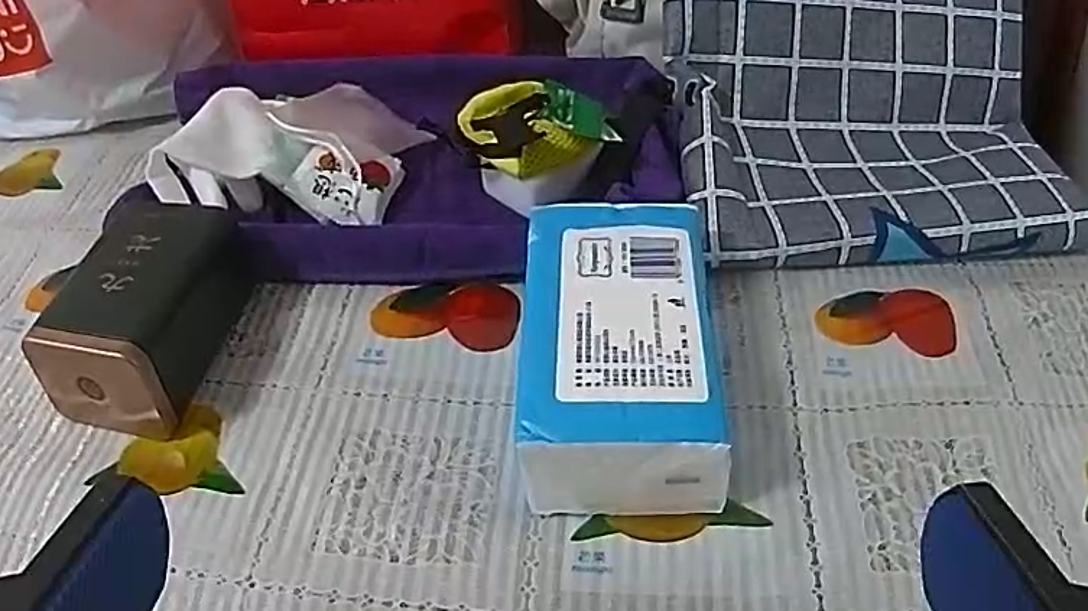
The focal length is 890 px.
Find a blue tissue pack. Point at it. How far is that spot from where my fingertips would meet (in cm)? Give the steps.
Where the fingertips would meet: at (554, 474), depth: about 12.9 cm
Blue tissue pack: at (620, 353), depth: about 38.3 cm
Ahead = object depth - fingertip depth = 38.3 - 12.9 = 25.4 cm
Right of the fingertips: about 3.1 cm
Down from the fingertips: about 1.7 cm
Straight-line distance = sqrt(ahead^2 + right^2 + down^2) = sqrt(25.4^2 + 3.1^2 + 1.7^2) = 25.6 cm
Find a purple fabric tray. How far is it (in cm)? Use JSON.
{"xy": [382, 243], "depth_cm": 49.4}
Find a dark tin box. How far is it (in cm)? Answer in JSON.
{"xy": [136, 317], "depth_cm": 40.4}
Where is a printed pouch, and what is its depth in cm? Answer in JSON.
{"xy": [347, 172], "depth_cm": 54.4}
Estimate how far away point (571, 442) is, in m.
0.349
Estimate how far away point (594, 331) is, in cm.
39.4
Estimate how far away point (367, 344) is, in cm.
47.5
